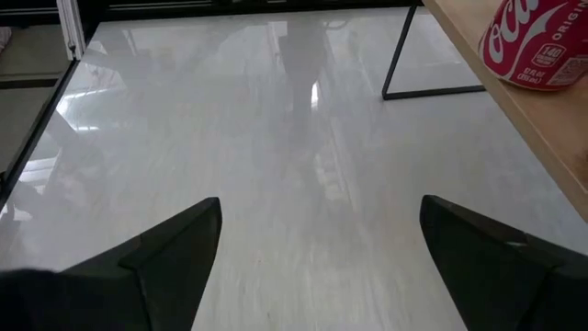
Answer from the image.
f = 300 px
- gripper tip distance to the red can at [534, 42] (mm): 184
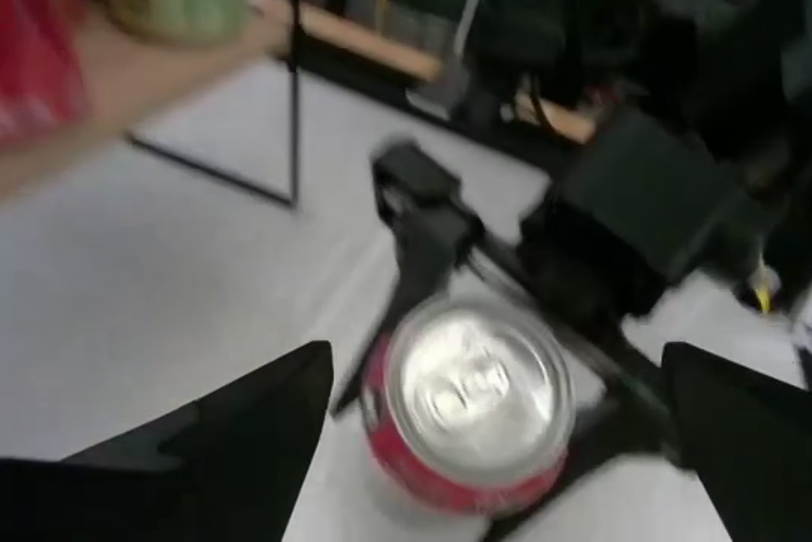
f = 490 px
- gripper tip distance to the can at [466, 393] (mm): 32
